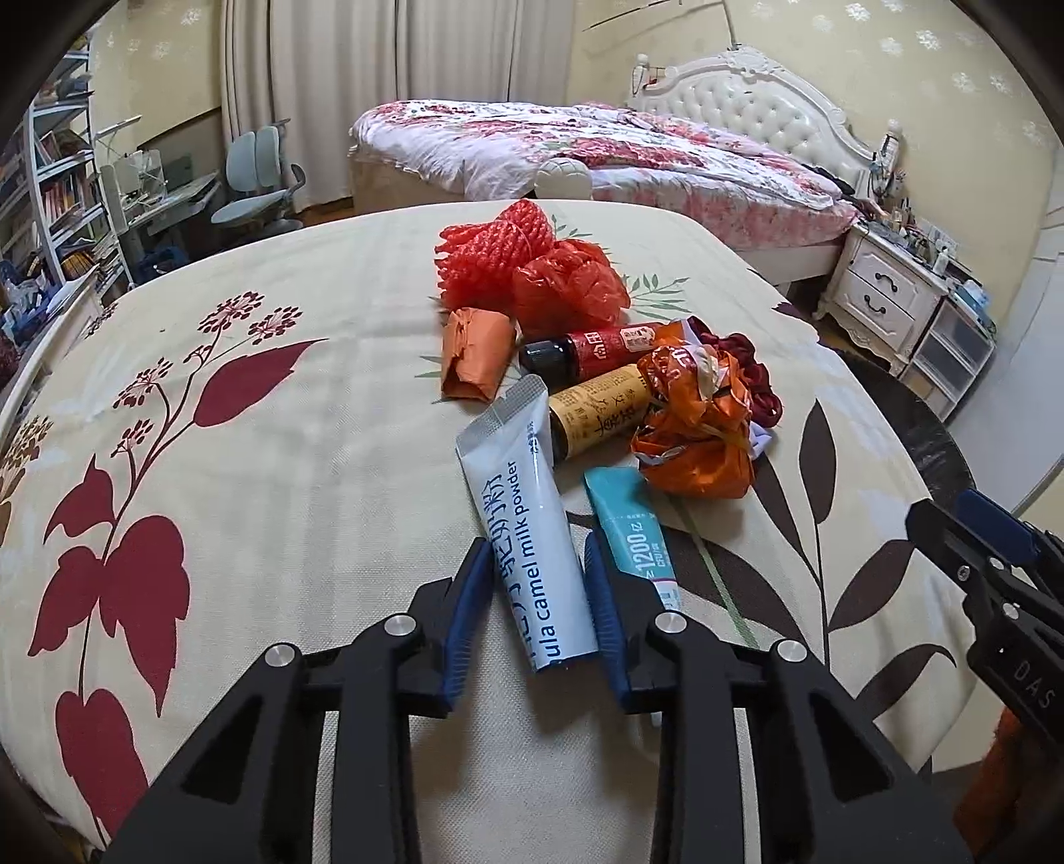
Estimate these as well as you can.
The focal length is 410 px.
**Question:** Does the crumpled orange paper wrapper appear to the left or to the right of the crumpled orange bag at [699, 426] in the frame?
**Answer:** left

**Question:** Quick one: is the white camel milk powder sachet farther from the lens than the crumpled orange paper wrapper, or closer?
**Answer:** closer

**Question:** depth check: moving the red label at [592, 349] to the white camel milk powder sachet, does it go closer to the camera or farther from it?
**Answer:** closer

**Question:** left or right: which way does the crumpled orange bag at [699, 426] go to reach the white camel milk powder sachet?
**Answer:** left

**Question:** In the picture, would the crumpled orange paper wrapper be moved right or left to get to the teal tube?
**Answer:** right

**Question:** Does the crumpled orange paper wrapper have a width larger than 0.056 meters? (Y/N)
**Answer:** N.

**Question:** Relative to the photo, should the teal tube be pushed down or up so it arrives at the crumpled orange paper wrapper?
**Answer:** up

